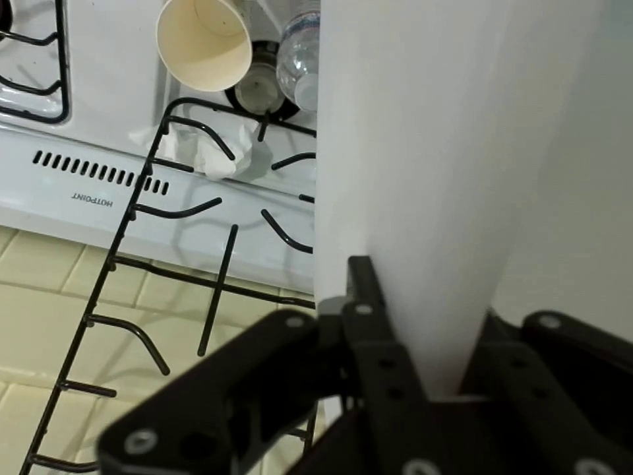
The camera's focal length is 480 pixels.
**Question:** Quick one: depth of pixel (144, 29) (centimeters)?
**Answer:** 50.5 centimeters

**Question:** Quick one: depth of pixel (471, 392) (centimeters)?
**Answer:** 10.7 centimeters

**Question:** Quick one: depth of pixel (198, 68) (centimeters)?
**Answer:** 45.5 centimeters

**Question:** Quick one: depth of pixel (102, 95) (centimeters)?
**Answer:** 55.5 centimeters

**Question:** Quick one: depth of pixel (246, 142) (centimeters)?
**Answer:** 58.7 centimeters

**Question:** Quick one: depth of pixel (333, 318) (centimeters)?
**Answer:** 13.2 centimeters

